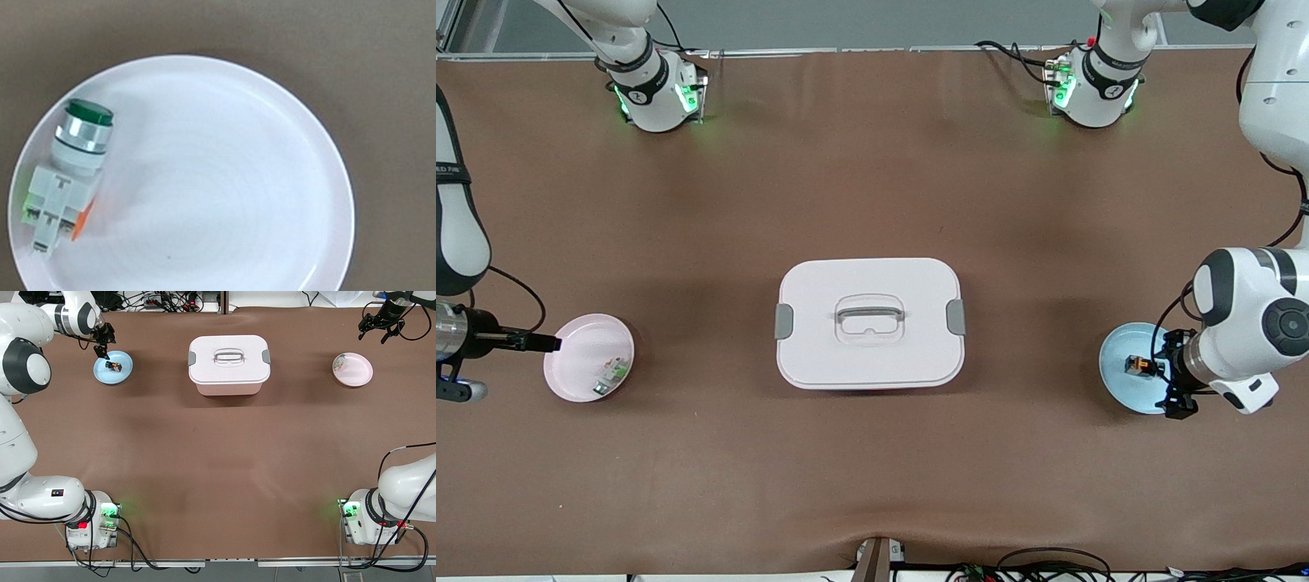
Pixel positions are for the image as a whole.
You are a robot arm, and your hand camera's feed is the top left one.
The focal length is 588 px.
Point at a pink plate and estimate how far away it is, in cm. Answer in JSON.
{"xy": [206, 270], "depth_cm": 33.5}
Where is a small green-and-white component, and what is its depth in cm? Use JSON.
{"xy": [67, 172], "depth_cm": 29.2}
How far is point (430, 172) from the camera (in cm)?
31.3
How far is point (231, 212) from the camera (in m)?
0.324
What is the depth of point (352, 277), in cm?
33.4
